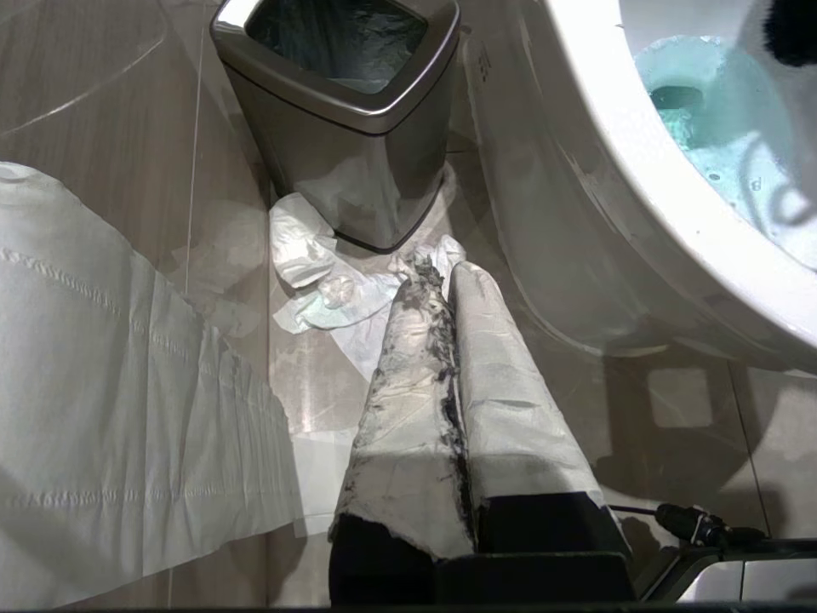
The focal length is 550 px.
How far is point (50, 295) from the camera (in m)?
0.135
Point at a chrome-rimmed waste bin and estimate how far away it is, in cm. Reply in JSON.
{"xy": [351, 128], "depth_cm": 55.0}
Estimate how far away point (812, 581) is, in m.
0.434
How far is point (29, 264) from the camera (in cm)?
12.9
